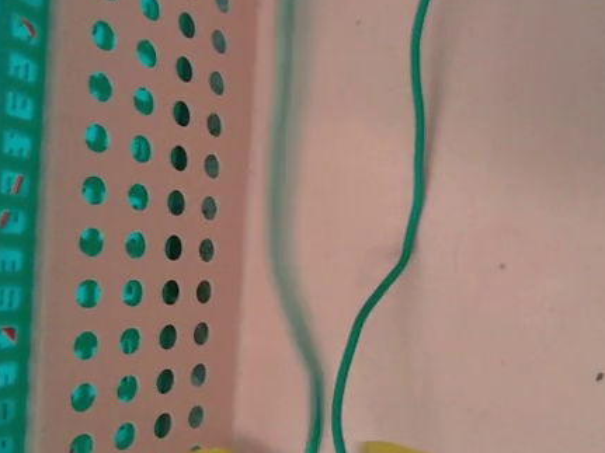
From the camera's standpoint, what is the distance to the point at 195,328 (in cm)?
19.5

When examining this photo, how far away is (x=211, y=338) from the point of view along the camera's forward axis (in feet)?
0.65

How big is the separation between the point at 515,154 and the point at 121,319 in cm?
12.7

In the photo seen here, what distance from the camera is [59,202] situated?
0.477 feet

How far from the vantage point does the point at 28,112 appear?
13.8 centimetres

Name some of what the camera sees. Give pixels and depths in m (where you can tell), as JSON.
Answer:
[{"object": "green cable", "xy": [419, 138]}, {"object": "pink basket", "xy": [141, 205], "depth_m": 0.171}]

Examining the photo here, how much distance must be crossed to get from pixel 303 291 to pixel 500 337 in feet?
0.22

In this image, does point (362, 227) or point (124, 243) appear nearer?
point (124, 243)

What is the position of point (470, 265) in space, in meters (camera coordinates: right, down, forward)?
(0.051, 0.012, 0.167)

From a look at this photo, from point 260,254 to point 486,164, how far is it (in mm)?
86

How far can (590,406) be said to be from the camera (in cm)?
14.7

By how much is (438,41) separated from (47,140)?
0.396 feet

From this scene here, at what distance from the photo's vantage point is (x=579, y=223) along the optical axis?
6.03 inches

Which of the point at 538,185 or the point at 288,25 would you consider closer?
the point at 538,185

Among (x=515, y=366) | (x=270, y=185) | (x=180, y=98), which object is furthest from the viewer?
(x=270, y=185)

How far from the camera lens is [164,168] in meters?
0.18

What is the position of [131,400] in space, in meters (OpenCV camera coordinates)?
(-0.054, 0.054, 0.166)

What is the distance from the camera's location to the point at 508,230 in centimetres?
16.2
